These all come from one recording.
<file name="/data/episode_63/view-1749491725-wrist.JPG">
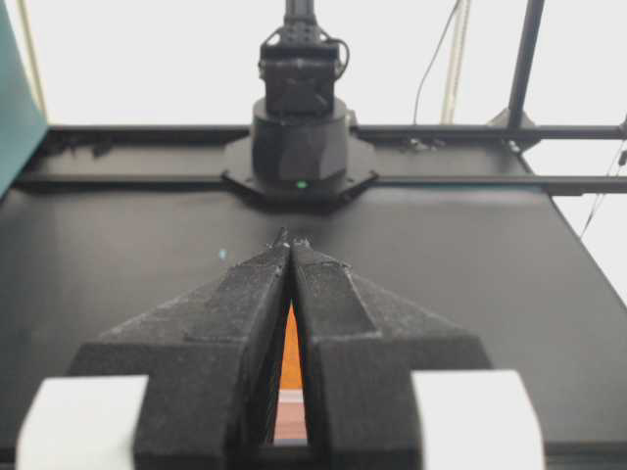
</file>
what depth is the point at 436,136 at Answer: roughly 93.8cm
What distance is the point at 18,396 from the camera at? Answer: roughly 8.7cm
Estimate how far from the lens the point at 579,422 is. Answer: roughly 8.9cm
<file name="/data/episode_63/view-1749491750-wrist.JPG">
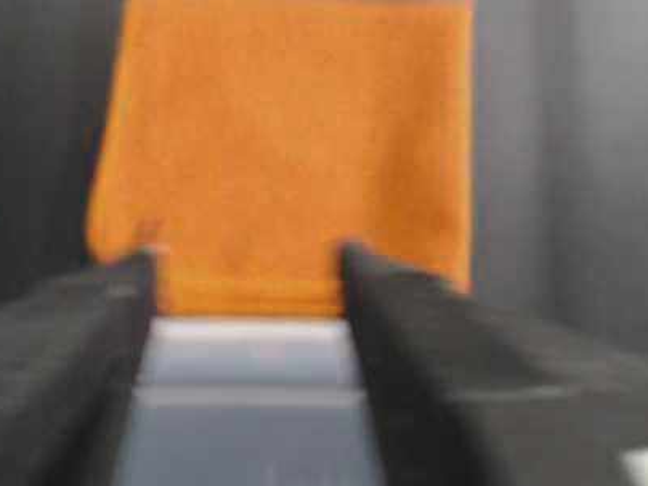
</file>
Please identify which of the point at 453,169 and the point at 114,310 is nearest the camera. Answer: the point at 114,310
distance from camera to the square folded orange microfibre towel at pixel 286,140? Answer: roughly 45.0cm
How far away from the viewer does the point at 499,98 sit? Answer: roughly 45.8cm
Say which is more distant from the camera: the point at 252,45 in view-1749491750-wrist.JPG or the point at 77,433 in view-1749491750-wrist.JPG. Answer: the point at 252,45 in view-1749491750-wrist.JPG
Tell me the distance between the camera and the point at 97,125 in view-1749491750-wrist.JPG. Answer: roughly 45.0cm
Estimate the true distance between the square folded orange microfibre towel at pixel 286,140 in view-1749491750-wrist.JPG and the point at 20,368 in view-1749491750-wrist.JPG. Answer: roughly 35.3cm
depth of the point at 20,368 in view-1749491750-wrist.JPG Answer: roughly 10.2cm
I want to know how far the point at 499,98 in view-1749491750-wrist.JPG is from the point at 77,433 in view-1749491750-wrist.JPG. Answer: roughly 35.7cm
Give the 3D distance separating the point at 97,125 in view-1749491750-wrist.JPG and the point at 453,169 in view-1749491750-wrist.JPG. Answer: roughly 15.8cm
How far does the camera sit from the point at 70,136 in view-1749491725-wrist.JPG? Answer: roughly 91.3cm
